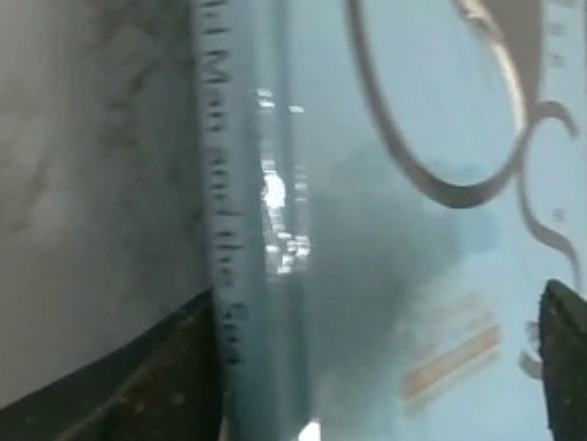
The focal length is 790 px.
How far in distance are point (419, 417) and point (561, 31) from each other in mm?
117

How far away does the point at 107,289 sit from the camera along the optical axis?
0.527 ft

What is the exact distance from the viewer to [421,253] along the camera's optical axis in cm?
14.9

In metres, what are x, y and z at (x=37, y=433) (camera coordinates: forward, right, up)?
(0.083, -0.026, -0.021)

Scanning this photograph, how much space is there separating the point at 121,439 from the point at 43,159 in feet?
0.23

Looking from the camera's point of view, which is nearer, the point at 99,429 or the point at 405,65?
the point at 99,429

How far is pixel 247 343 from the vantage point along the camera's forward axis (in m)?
0.12

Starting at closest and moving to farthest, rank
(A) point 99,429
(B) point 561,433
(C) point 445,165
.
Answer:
1. (A) point 99,429
2. (B) point 561,433
3. (C) point 445,165

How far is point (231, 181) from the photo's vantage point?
11.8cm

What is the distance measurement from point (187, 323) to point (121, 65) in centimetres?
5.8

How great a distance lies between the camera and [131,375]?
0.328 feet

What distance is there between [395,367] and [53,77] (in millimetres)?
80

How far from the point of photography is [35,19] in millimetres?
138

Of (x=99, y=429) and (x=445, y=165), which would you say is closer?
(x=99, y=429)

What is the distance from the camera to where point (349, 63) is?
0.13 meters

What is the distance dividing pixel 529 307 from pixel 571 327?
0.08 metres

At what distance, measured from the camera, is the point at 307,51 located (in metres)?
0.12

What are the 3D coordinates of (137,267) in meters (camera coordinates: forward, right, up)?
(0.165, -0.031, -0.009)

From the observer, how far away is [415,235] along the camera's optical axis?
148mm

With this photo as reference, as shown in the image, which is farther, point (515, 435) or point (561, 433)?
point (515, 435)

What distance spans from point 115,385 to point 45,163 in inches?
2.37

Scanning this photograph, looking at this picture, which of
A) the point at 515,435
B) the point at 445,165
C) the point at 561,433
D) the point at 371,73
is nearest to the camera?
the point at 561,433

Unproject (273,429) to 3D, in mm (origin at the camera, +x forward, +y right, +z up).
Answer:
(121, -3, -32)
